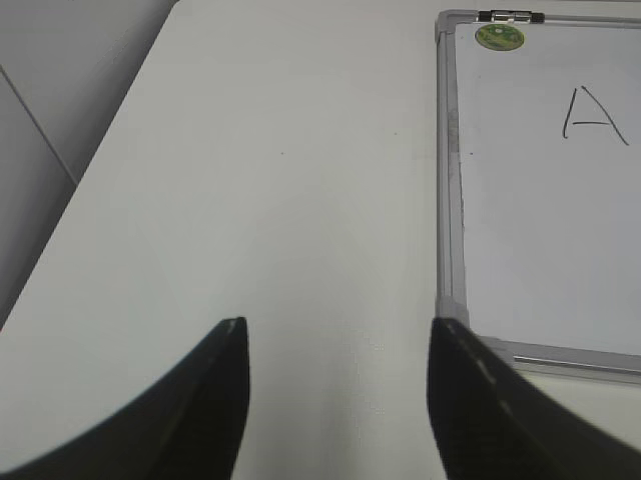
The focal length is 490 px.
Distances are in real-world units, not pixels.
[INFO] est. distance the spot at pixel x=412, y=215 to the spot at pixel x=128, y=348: 256 millimetres
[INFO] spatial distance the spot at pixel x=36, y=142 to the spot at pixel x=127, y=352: 258 millimetres
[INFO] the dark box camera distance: Not in view
